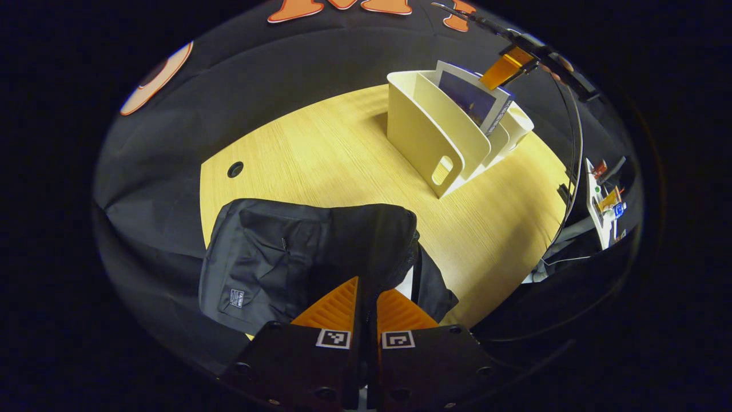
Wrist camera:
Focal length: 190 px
Question: i need the depth for the table seen at <320, 149>
I need it in mm. A rough figure will do. Write numbers in words.
Answer: Four hundred forty millimetres

Question: the depth at the schoolbag seen at <274, 257>? I need it in mm. A rough figure will do. Write numbers in words.
Answer: Two hundred eighty-six millimetres

Question: Length of the straight line joining the schoolbag seen at <274, 257> and the table seen at <320, 149>? I need it in mm. A rough figure will do. Write numbers in words.
Answer: Three hundred seventeen millimetres

Question: Please identify which of the spot at <347, 140> and the spot at <417, 96> is nearest the camera.
Answer: The spot at <417, 96>

Question: Is the distance from the camera to the spot at <405, 302> greater than the distance to the spot at <446, 234>?
Answer: No

Question: When you look at this photo, can you tell me which of the two, the spot at <392, 115> or the spot at <378, 102>, is positioned farther away from the camera that took it?
Answer: The spot at <378, 102>

Question: what's the real distance the spot at <392, 115> to the spot at <347, 140>
I need it in mm. A rough figure will do. Write numbers in words.
Answer: One hundred forty-six millimetres

Question: What's the range from the camera to the spot at <449, 207>? I need it in mm. A rough figure will do. Write numbers in words.
Answer: Three hundred seventy-four millimetres

